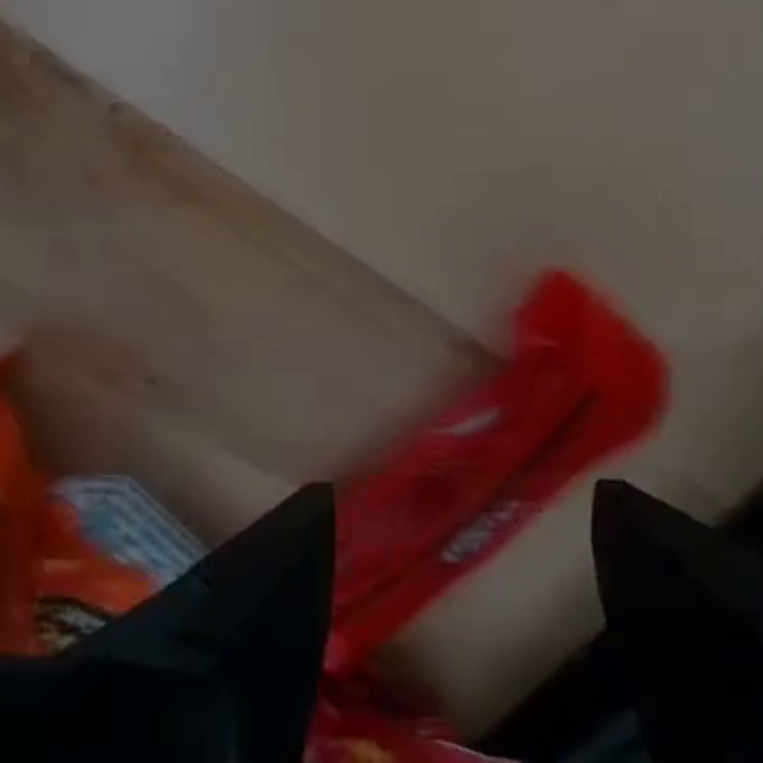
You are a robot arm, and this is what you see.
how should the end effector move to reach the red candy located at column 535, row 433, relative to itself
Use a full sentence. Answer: The hand-frame displacement from the fingertips to the red candy located at column 535, row 433 is 1.3 centimetres right, 0.7 centimetres up and 1.1 centimetres forward.
